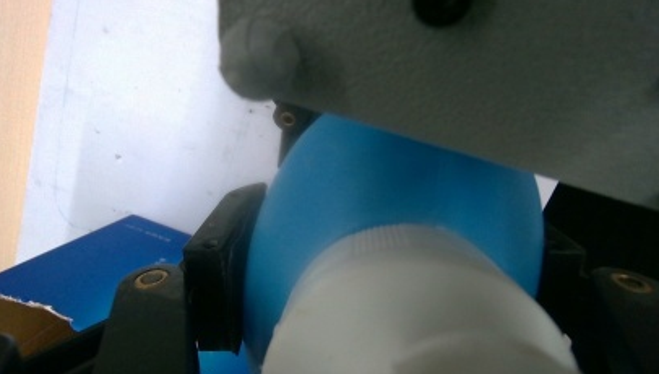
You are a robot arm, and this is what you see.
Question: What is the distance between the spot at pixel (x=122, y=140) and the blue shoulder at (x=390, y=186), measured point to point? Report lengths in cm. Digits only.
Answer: 36.8

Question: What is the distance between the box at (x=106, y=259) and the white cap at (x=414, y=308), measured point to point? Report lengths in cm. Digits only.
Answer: 31.5

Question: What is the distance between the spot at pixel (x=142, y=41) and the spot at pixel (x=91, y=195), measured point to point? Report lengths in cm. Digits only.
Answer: 17.2

